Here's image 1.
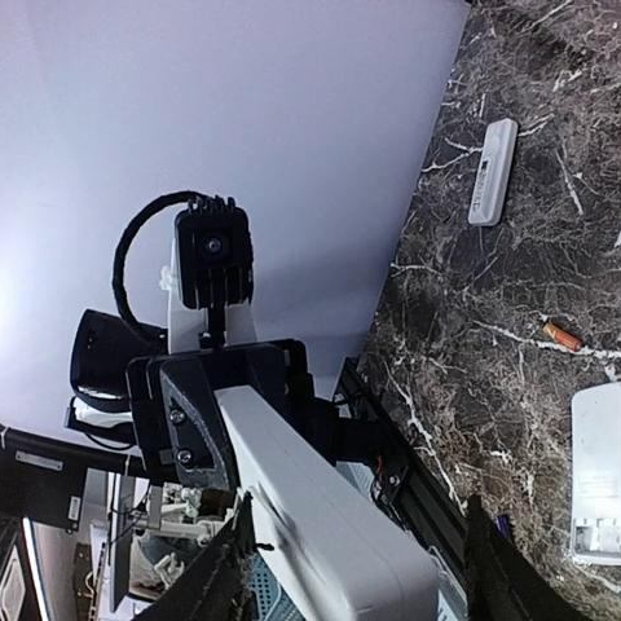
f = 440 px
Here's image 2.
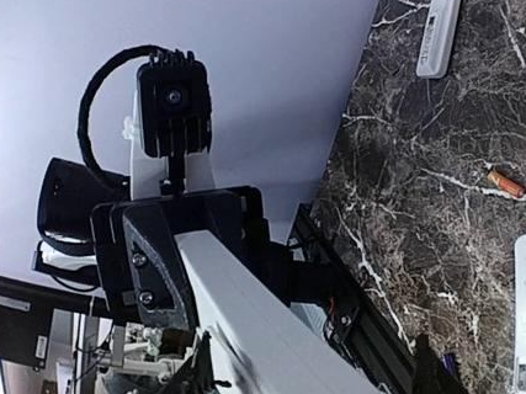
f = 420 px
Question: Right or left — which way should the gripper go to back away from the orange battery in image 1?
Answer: left

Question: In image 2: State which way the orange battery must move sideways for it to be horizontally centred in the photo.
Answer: left

